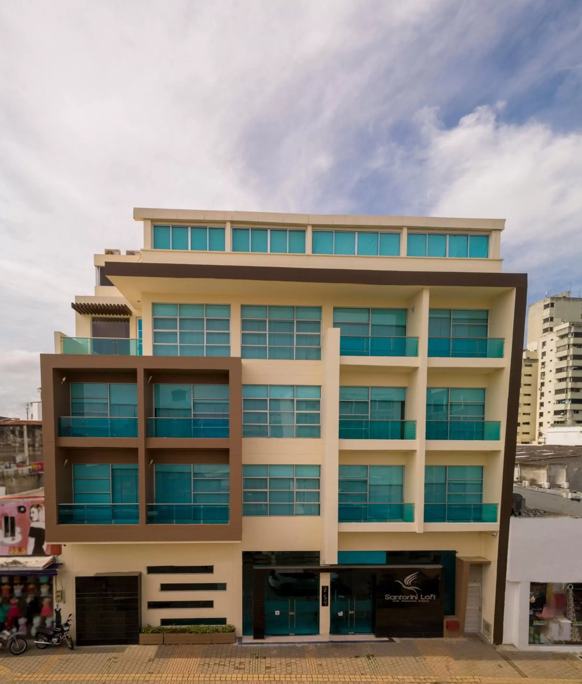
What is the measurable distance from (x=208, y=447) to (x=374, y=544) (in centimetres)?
755

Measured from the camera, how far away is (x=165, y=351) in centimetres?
1317

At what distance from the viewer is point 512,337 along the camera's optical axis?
12.7 m

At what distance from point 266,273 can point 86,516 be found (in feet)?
35.8

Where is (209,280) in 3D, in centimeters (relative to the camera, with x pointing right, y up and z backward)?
(-296, 226, -1214)

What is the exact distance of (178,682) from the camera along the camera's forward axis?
1055 centimetres

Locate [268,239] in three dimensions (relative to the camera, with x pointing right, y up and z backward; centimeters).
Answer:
(-95, 421, -1366)

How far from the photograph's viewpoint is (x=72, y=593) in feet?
41.3

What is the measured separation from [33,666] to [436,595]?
1447cm

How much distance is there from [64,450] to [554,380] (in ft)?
262

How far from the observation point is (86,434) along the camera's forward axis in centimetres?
1213

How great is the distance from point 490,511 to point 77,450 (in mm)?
15906

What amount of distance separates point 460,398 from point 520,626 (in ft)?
27.9

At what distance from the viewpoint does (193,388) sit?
13.1 m

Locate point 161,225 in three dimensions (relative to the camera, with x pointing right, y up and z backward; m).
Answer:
(-5.25, 4.74, -13.47)

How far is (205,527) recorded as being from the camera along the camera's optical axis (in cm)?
1189

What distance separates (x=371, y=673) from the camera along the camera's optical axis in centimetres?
1110

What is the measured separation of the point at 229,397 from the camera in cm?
1267
